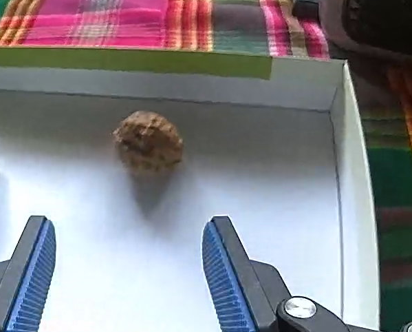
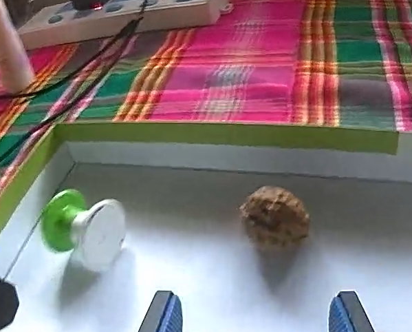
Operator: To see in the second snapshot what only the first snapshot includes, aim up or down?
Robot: Down.
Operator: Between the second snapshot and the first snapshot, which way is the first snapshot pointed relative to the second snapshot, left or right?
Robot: Right.
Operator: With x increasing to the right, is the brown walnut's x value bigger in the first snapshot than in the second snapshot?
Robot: No.
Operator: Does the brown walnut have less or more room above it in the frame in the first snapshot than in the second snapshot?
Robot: Less.
